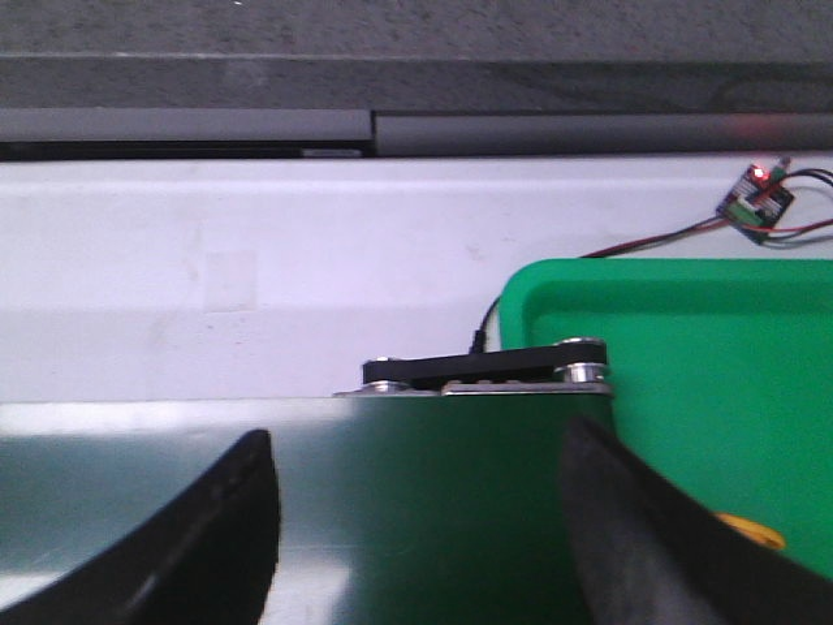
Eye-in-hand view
what depth is the green tray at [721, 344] at 0.375 meters
Where does the green tray sit laterally compared with the fingertips? right by 0.175 meters
